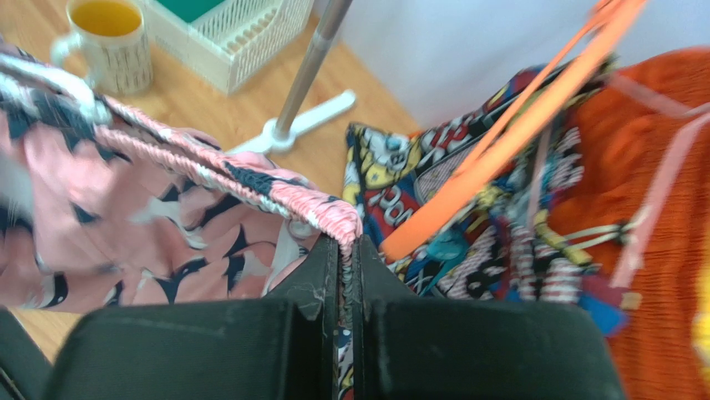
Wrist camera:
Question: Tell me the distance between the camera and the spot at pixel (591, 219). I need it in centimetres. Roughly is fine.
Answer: roughly 32 centimeters

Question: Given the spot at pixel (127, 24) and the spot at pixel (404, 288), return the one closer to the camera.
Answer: the spot at pixel (404, 288)

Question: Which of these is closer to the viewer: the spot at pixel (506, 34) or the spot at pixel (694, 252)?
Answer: the spot at pixel (694, 252)

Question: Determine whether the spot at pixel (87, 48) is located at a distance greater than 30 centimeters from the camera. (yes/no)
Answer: yes

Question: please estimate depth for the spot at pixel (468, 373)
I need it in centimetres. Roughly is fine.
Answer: roughly 3 centimeters

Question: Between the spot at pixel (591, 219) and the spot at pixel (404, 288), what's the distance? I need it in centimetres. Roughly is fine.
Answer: roughly 31 centimeters

